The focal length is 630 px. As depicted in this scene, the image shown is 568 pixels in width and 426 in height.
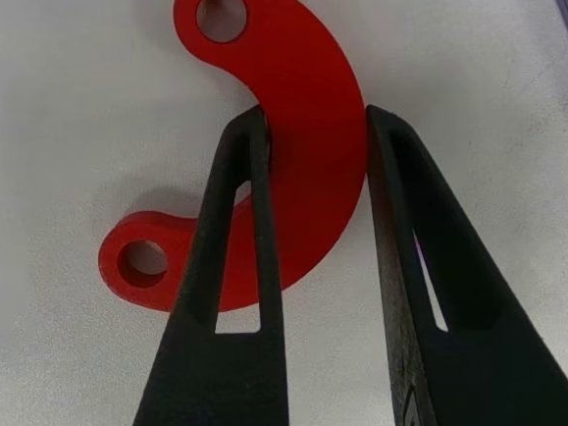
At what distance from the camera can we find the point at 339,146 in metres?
0.132

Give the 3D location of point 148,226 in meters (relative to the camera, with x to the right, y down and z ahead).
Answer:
(-0.032, 0.003, 0.149)

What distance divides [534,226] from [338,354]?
5.8 centimetres

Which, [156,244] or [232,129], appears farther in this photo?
[156,244]

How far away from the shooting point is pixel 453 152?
14.9cm

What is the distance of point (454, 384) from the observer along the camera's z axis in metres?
0.075

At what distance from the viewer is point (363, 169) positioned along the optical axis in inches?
5.26

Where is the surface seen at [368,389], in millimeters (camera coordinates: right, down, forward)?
(22, 45, 169)

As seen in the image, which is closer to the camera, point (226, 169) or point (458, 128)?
point (226, 169)

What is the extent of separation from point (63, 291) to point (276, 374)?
10.2cm

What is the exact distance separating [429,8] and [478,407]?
0.094 m

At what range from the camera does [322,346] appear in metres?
0.165

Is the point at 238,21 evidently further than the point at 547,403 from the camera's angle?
Yes

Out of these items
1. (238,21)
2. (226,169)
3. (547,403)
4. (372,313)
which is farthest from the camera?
(372,313)

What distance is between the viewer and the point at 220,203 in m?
0.108

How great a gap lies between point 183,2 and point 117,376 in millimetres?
98

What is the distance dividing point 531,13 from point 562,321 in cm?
7.6

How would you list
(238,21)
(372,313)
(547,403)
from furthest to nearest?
1. (372,313)
2. (238,21)
3. (547,403)

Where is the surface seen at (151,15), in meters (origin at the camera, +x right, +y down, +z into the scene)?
(-0.030, -0.045, 0.140)

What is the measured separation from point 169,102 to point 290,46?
0.115ft

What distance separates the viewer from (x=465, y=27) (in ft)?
0.458

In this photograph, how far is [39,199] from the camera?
15.5 cm

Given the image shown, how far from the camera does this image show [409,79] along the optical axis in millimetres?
143
